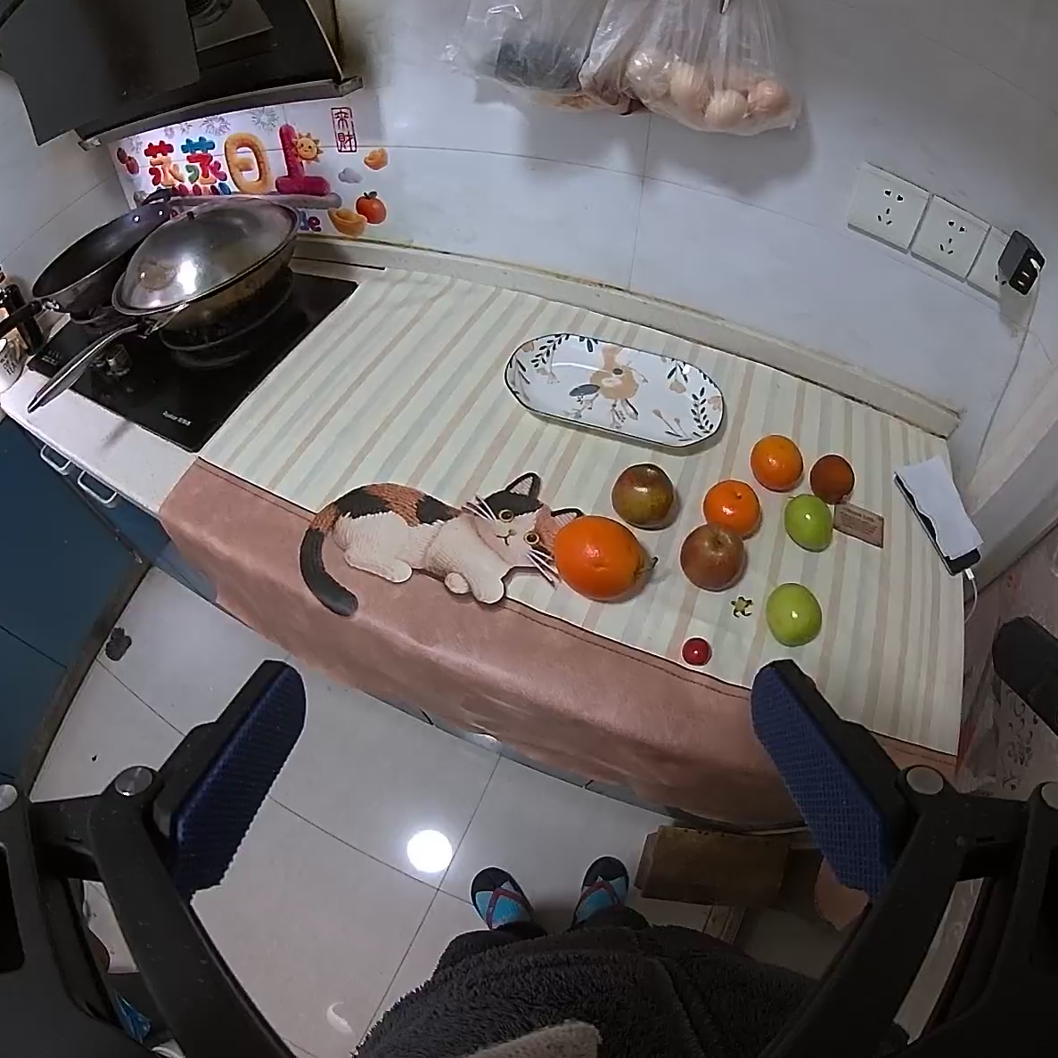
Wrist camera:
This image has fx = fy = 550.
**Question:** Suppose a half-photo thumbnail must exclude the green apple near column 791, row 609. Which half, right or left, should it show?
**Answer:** left

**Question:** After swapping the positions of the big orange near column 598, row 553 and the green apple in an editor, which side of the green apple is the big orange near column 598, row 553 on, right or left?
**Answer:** right

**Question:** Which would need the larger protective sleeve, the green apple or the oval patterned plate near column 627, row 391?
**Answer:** the oval patterned plate

